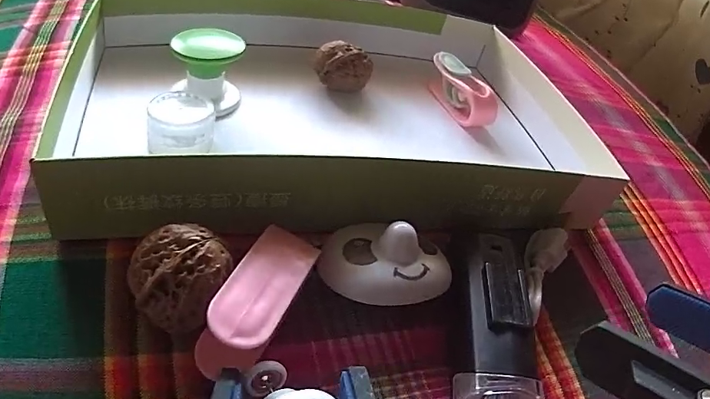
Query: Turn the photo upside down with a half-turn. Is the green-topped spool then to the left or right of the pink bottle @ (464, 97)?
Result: right
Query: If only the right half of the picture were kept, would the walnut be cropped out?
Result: yes
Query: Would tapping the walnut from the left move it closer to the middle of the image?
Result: yes
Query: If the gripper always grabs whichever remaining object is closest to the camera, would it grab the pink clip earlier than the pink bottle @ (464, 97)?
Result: yes
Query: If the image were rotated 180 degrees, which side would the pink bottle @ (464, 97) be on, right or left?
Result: left
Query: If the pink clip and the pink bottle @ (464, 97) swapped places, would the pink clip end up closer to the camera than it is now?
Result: no
